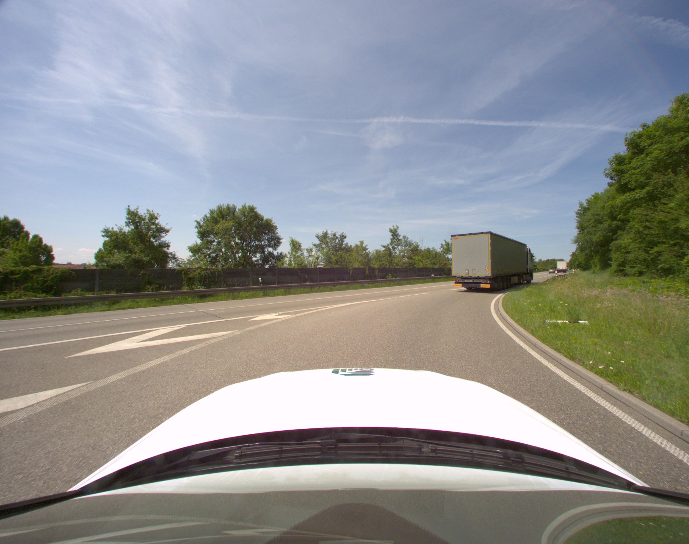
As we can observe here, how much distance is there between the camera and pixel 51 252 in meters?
28.3

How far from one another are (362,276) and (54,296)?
21214 mm

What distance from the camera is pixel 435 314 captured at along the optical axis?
29.6ft

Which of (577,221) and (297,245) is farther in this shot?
(577,221)

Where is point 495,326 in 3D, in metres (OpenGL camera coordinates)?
(4.03, -1.53, -7.13)

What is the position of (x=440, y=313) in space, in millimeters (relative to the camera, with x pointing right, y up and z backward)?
(3292, -1526, -9357)

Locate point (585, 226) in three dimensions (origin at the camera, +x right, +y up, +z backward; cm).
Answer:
(3113, 575, -3390)

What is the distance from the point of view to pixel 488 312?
30.7 ft

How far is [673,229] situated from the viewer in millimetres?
14034

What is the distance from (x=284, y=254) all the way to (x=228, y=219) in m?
7.91

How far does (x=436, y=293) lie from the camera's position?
54.4ft

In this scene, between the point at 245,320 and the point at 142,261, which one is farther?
the point at 142,261

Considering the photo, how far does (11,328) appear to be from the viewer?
842 centimetres

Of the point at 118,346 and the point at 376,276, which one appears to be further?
the point at 376,276

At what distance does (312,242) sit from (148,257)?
53.4 feet

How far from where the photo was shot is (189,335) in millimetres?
6505

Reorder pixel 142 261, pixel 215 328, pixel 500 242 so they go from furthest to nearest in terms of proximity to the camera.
pixel 142 261
pixel 500 242
pixel 215 328

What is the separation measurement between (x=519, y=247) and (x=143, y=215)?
114 ft

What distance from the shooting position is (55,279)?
40.2 ft

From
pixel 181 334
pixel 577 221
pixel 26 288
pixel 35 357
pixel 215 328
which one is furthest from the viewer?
pixel 577 221

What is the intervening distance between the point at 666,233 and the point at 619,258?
12.0 meters

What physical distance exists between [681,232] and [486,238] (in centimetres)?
987

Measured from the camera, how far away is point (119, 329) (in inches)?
294
